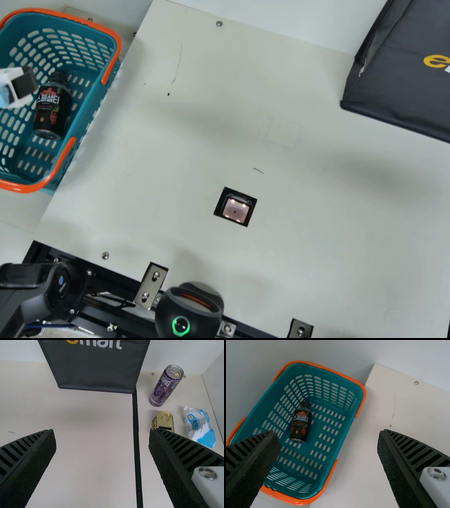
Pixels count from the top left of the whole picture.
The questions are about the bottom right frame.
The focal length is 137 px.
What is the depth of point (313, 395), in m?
0.590
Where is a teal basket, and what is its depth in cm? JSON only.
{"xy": [341, 427], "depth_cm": 57.4}
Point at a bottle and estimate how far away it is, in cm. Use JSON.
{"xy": [300, 422], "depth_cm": 50.3}
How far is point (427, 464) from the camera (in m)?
0.074
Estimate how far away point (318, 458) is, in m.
0.527
